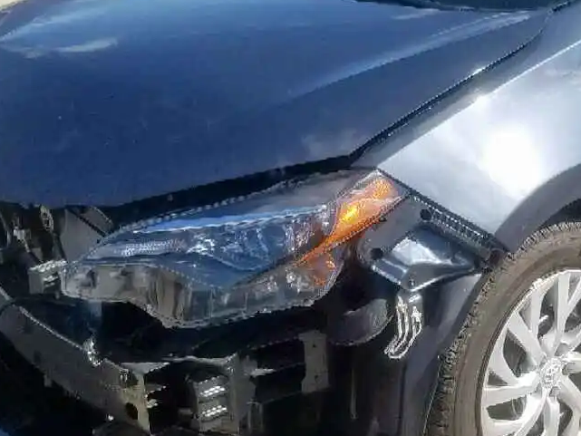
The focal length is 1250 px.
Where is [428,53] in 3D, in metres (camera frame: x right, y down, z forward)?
(0.33, -0.39, 2.96)

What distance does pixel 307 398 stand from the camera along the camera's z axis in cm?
280

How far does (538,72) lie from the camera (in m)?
2.99

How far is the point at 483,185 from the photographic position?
2.80m

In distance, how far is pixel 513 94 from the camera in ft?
9.59

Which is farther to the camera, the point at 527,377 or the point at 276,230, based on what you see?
the point at 527,377

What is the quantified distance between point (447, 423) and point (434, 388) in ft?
0.38

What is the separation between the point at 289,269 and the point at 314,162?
0.29 m

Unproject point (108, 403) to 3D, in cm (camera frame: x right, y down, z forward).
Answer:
(-39, 40, 273)

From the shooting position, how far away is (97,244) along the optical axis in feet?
8.82

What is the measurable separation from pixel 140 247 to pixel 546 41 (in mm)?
1154

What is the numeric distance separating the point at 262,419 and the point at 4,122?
0.95 metres

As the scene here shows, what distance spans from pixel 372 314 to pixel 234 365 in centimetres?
31

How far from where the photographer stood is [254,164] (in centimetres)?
271

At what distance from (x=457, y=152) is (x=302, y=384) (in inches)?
24.5

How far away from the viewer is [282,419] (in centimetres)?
279

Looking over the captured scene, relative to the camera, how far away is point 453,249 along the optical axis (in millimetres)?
2753

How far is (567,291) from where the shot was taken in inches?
121

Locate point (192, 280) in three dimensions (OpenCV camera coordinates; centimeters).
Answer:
(-19, 12, 250)
